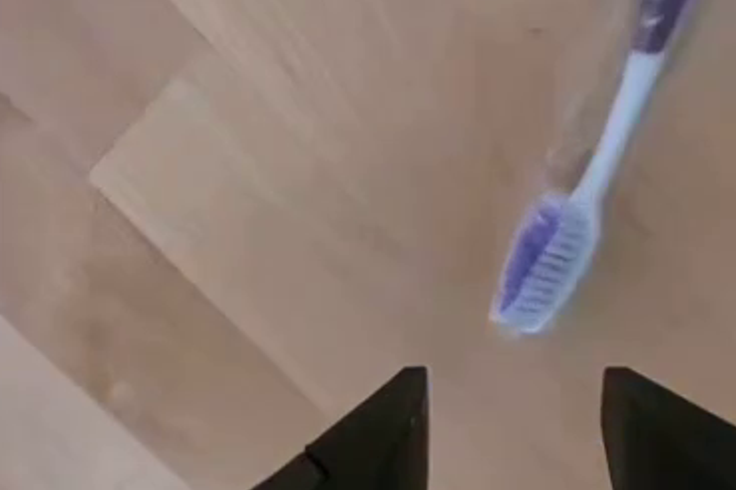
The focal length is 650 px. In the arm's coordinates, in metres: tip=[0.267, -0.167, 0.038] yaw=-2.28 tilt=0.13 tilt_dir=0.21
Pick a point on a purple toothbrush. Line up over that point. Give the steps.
Purple toothbrush: pixel (597, 156)
Spot straight below the gripper: (527, 312)
Gap right in the image ~ 0.015 m
Gap up in the image ~ 0.036 m
Image right, in the arm's axes = (cos(yaw), sin(yaw)) = (cos(-2.28), sin(-2.28)) = (-0.651, -0.759)
Image up, in the arm's axes = (-sin(yaw), cos(yaw)) = (0.759, -0.651)
Move = gap right * image right + gap up * image up = 0.015 * (-0.651, -0.759) + 0.036 * (0.759, -0.651) = (0.018, -0.035) m
Goal = tip + move = (0.267, -0.167) + (0.018, -0.035) = (0.285, -0.202) m
Distance to move = sqrt(0.018**2 + (-0.035)**2) = 0.039 m
Lined up to begin with (within 0.02 m)? 0.039 >= 0.02, so no
